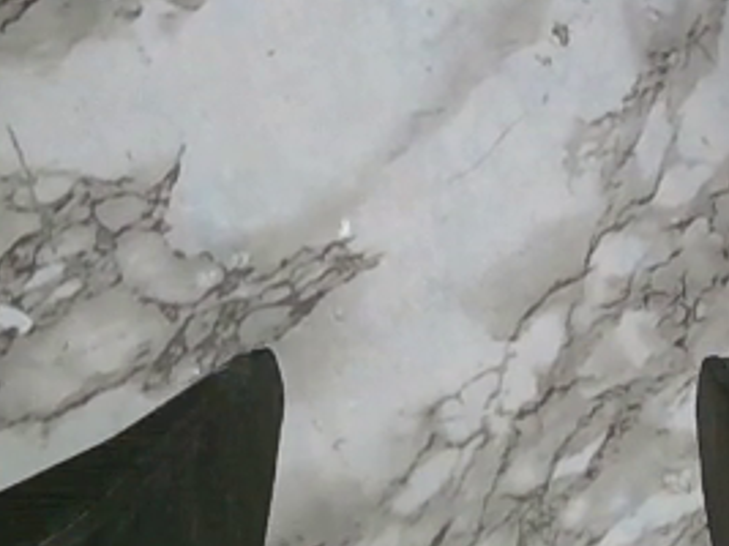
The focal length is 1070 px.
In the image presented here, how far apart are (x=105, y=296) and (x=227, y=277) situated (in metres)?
0.030

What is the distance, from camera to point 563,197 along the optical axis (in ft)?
1.066

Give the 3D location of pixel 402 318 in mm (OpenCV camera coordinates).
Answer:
(11, 12, 295)

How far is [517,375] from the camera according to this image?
1.003 ft

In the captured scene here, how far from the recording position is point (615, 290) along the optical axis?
32.5 centimetres

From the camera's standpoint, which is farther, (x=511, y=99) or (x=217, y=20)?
(x=511, y=99)

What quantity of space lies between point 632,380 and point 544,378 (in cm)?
3.2

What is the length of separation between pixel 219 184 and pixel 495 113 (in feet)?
0.293

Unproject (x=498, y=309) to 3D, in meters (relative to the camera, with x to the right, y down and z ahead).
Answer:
(0.039, 0.011, 0.307)

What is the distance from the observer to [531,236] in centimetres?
31.7

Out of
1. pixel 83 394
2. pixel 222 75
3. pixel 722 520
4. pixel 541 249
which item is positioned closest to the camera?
pixel 722 520

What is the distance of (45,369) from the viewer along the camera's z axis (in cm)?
25.6

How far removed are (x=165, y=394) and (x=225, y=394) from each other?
0.442ft

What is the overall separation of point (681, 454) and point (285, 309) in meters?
0.133

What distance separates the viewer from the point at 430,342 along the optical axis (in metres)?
0.296

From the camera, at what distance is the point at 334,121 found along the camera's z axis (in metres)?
0.298

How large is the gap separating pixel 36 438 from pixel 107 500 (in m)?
0.162

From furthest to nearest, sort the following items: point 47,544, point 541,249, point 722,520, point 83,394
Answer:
point 541,249 → point 83,394 → point 722,520 → point 47,544

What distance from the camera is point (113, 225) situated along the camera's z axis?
0.883 ft

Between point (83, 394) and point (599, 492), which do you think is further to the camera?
point (599, 492)

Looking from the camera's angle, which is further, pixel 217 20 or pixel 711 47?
pixel 711 47

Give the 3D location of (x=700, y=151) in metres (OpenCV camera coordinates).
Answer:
(0.114, -0.041, 0.353)

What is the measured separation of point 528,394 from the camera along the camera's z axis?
12.03 inches
